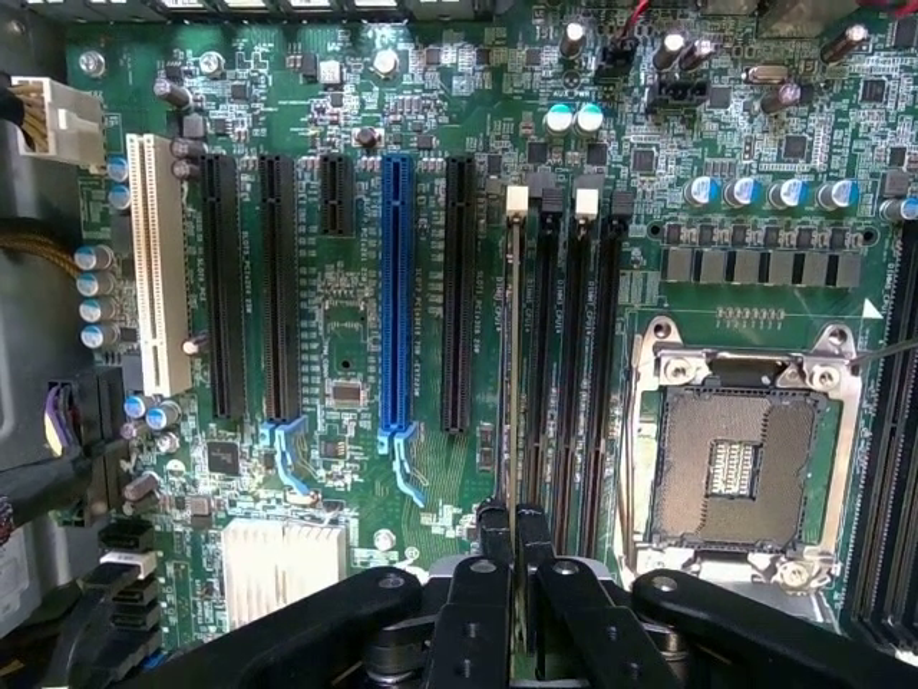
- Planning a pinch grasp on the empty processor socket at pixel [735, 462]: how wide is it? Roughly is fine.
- 49 mm.
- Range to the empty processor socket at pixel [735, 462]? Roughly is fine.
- 192 mm.
